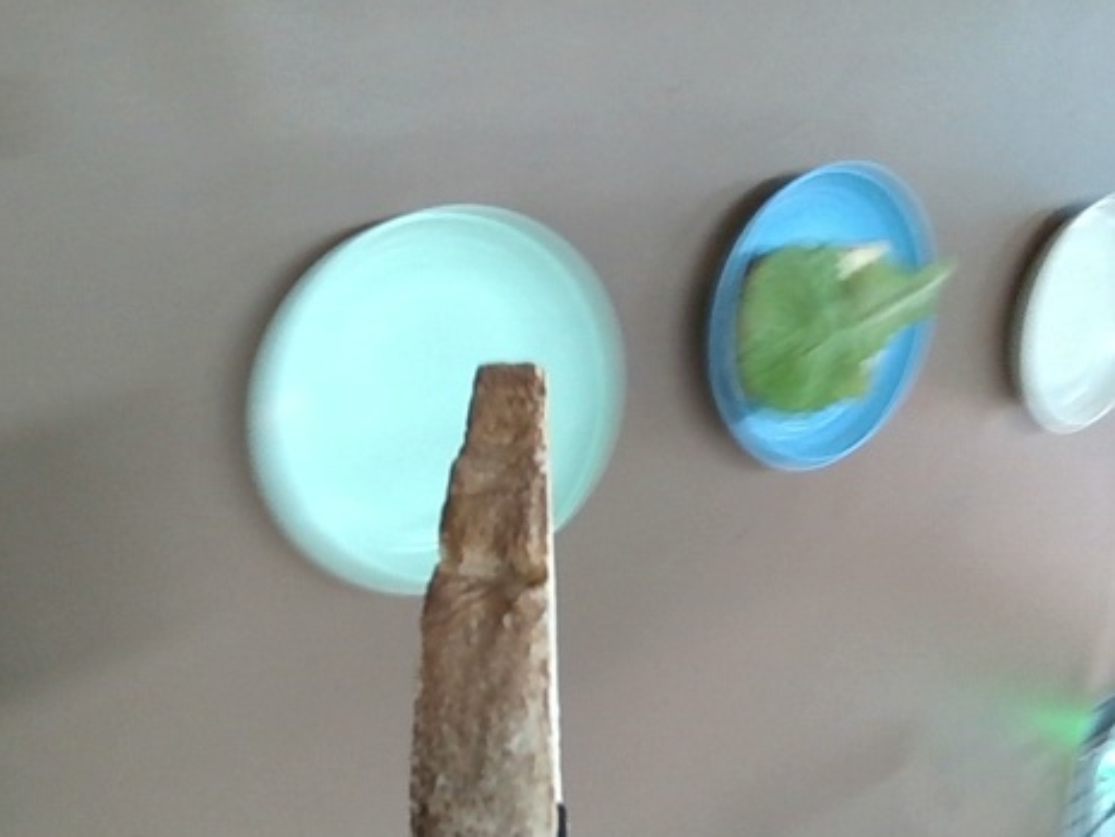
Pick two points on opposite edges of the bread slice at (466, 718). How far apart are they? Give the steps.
Actual span ≈ 2.0 cm
Opposite edges: (416, 718), (557, 718)
Span in the image = 557 - 416 = 141 px
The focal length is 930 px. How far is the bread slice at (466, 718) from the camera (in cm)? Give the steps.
Distance from the camera = focal length × actual span / span in the image = 930 × 2.0 / 141 = 13.2 cm
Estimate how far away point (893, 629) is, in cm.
79.6
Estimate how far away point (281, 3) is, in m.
0.409
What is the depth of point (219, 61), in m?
0.403
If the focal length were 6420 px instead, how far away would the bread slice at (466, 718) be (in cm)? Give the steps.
Distance from the camera = focal length × actual span / span in the image = 6420 × 2.0 / 141 = 91.1 cm
